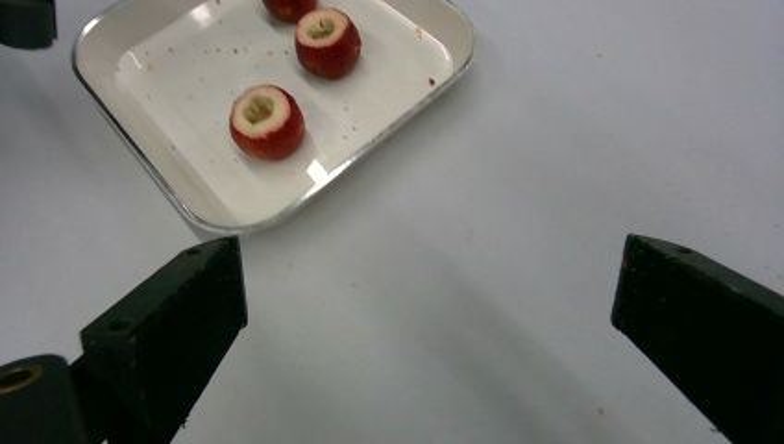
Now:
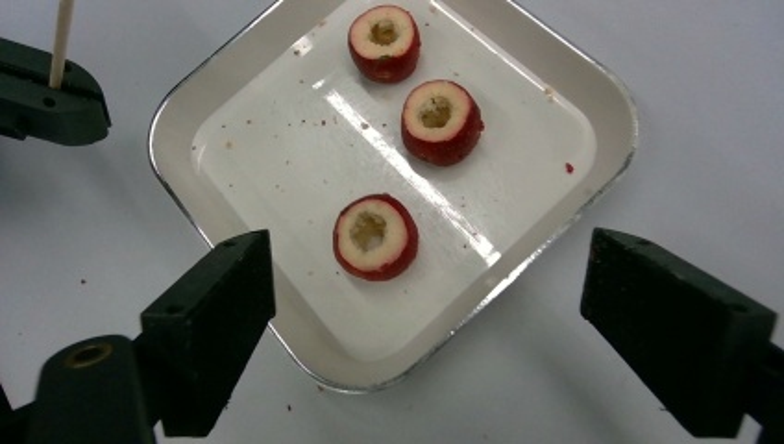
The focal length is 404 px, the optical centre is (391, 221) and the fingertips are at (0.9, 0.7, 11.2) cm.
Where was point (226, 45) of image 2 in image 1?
out of view
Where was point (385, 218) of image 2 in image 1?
[273, 99]
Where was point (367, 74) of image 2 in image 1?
[272, 12]
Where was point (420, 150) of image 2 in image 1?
[309, 59]
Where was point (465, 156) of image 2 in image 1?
[348, 71]
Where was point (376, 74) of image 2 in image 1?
[279, 10]
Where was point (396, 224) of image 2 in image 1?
[282, 103]
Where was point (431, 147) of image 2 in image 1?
[316, 53]
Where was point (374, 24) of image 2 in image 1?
out of view
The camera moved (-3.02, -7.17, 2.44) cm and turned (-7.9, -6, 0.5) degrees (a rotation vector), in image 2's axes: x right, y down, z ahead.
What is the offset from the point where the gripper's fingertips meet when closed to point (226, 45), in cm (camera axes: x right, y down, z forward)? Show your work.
Match in image 1: out of view, so can't triangulate
Depth by eye ≈ 17.1 cm
Right of the camera = (x - centre x) * depth / focal length = (226 - 391) * 17.1 / 404 = -7.0 cm
Down from the camera = (y - centre y) * depth / focal length = (45 - 221) * 17.1 / 404 = -7.4 cm
From the fingertips = (right, down, depth) - fingertips = (-7.0, -7.4, 17.1) - (0.9, 0.7, 11.2) = (-7.9, -8.1, 5.9) cm
Would the fingertips close on that exact spot? no
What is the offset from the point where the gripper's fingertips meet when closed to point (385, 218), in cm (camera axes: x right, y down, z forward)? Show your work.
Match in image 1: (273, 99)
Lens distortion: small
Corrected for the turn = (273, 99) rotated by (7.9, 6, -0.5) degrees = (312, 40)
Shift in y = 40 - 218 = -178 px
Pixels from centre = 40 - 221 = -181 px
Depth = (focal length * move down - pixels from centre * move ahead) / shift = (404 * (-7.17) - (-181) * 2.44) / (-178) = (-2896.68 - (-441.64)) / (-178) = -2455.04 / (-178) = 13.8 cm
Right of the camera = (x - centre x) * depth / focal length = (385 - 391) * 13.8 / 404 = -0.2 cm
Down from the camera = (y - centre y) * depth / focal length = (218 - 221) * 13.8 / 404 = -0.1 cm
From the fingertips = (right, down, depth) - fingertips = (-0.2, -0.1, 13.8) - (0.9, 0.7, 11.2) = (-1.1, -0.8, 2.6) cm
Would the fingertips close on that exact spot? no
